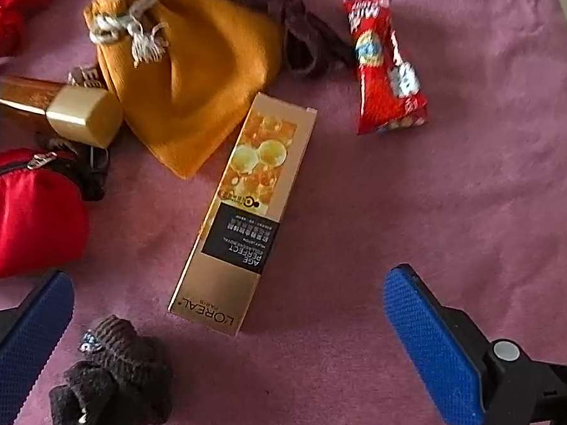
Suppose the robot spins its wrist half a turn around the camera's viewing axis. Would the red snack wrapper then appear right or left of the gold bottle located at (56, 109)?
Options: left | right
Answer: left
Would moving the dark knitted sock located at (113, 381) rightward in the camera view bring it horizontally closer to the red snack wrapper?
Options: no | yes
Answer: yes
